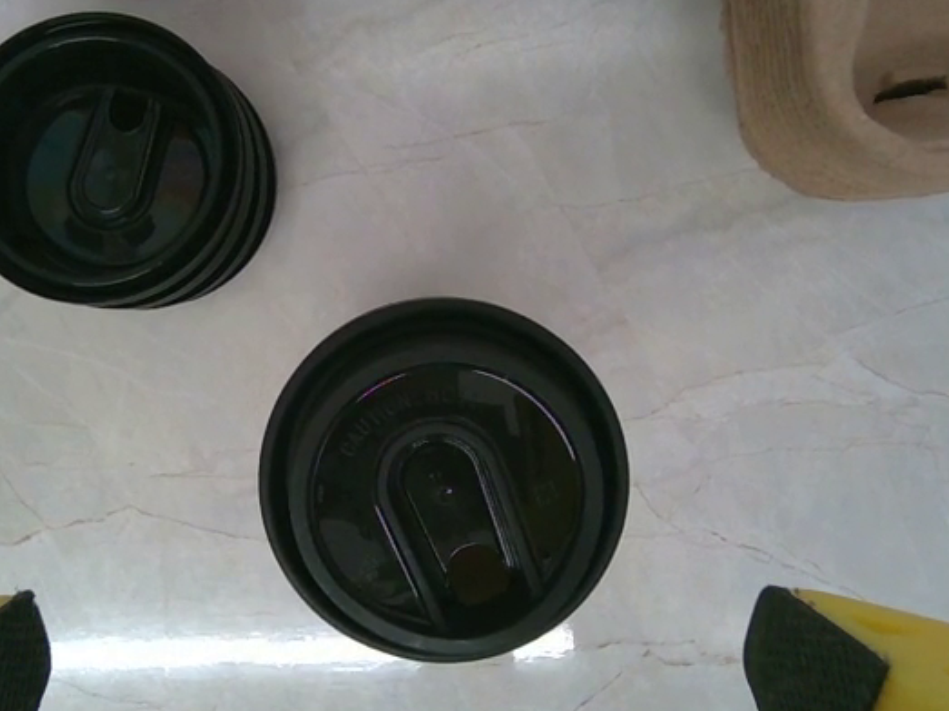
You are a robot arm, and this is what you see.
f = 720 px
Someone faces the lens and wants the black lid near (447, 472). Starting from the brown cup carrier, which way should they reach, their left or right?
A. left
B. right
B. right
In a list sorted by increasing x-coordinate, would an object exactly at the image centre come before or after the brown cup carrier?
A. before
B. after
A. before
